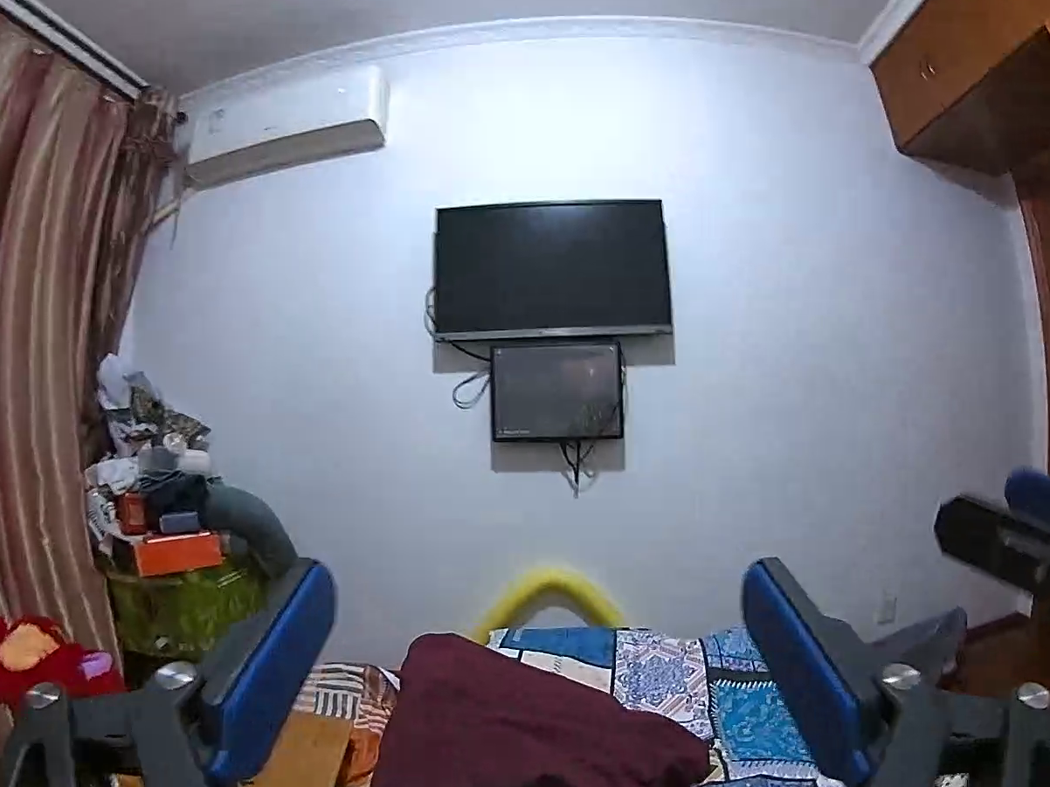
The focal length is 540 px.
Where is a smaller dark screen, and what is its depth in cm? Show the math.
Pixel: (559, 391)
Edge pixels: (491, 393), (621, 390)
Apparent size = sqrt((621 - 491)**2 + (393 - 390)**2) = 130 px
Actual size ~ 38.8 cm
Distance = focal length * actual size / apparent size = 540 * 38.8 / 130 = 161.2 cm
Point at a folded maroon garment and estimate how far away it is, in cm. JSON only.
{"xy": [537, 728], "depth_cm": 47.3}
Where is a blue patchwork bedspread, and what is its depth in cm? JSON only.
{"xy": [756, 728], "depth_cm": 70.2}
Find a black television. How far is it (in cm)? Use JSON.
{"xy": [550, 269], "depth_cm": 159.9}
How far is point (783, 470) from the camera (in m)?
1.633
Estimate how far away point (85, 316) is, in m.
1.368
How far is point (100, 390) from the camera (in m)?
1.495
